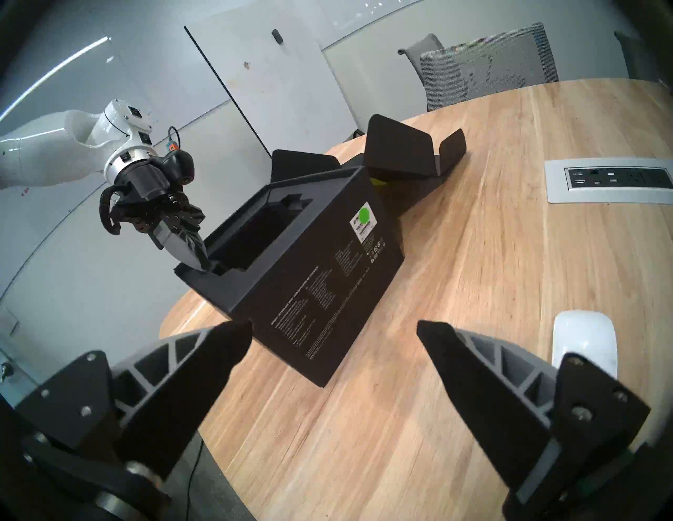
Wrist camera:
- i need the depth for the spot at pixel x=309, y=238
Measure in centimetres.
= 25
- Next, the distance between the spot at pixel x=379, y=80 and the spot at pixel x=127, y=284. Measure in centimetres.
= 278
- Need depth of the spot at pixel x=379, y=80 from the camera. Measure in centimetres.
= 237
